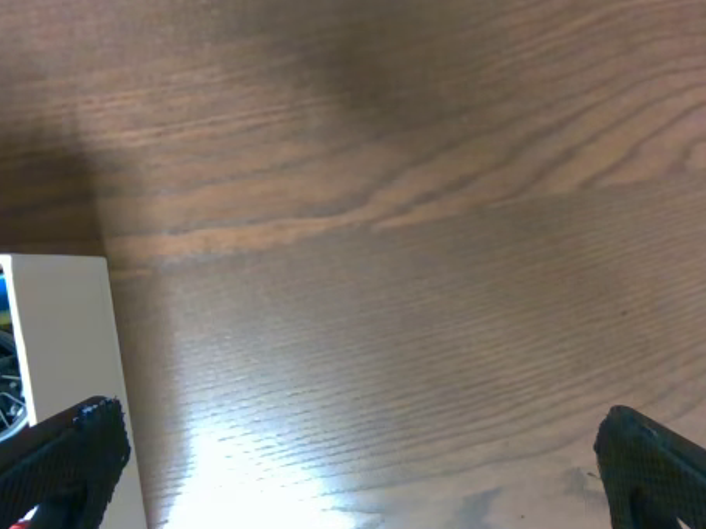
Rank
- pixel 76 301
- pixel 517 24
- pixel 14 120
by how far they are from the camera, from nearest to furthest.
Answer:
1. pixel 76 301
2. pixel 14 120
3. pixel 517 24

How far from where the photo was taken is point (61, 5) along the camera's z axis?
30.3cm

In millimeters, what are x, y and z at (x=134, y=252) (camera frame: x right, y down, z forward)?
(-133, -8, 306)

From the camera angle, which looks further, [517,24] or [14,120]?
[517,24]

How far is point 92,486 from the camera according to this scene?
0.084 meters

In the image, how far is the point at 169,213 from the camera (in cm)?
30.9

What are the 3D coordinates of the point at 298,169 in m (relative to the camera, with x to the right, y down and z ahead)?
(-0.034, -0.060, 0.317)

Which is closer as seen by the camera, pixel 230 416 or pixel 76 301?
pixel 76 301

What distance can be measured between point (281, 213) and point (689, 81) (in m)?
0.295

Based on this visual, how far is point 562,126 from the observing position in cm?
33.4

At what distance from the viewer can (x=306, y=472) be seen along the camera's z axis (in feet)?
1.034

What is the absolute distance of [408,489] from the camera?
32.1 cm

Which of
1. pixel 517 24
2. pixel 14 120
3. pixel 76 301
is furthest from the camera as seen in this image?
pixel 517 24

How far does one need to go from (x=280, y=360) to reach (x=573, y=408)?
19.6 cm

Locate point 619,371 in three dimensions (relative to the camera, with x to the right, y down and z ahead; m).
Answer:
(0.179, 0.072, 0.336)

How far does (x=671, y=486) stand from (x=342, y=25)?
31.2 cm

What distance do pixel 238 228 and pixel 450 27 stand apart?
0.191 m

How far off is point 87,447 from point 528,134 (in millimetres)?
318

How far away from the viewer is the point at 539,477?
1.082 feet

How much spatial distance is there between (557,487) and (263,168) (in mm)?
283

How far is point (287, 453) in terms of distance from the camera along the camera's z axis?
31.4cm

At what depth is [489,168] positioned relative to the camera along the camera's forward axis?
0.329 metres

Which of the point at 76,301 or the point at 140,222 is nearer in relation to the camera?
the point at 76,301
